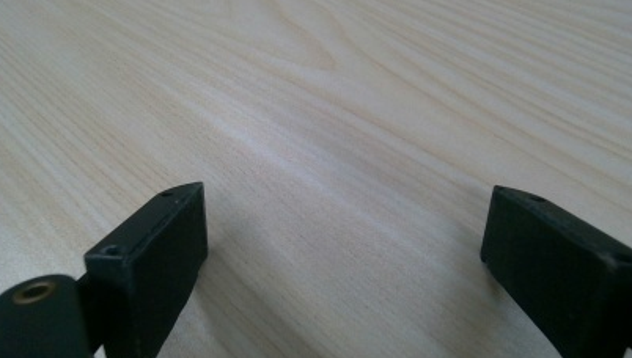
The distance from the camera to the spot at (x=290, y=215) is 11 centimeters.
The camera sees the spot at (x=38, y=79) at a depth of 14 centimeters.
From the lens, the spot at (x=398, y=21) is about 15 centimeters away.
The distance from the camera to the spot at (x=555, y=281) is 6 centimeters.
